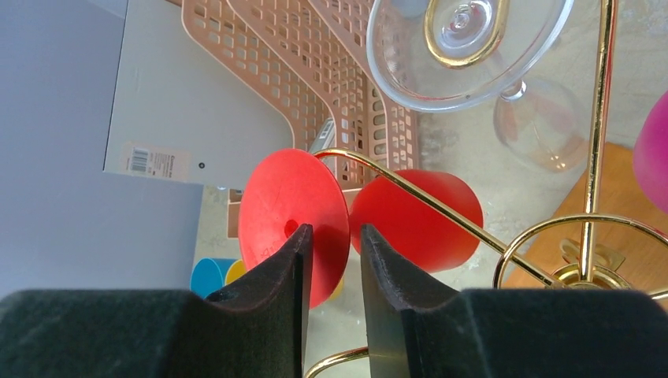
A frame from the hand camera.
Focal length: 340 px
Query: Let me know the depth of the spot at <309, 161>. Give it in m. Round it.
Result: Looks like 0.15 m.
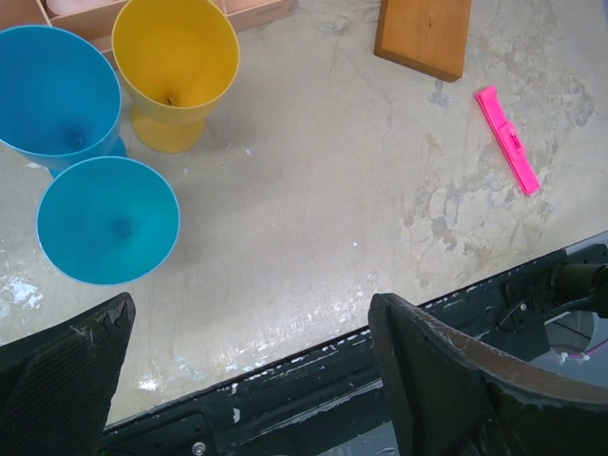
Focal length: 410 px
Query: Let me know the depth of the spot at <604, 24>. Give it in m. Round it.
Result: Looks like 0.67 m.
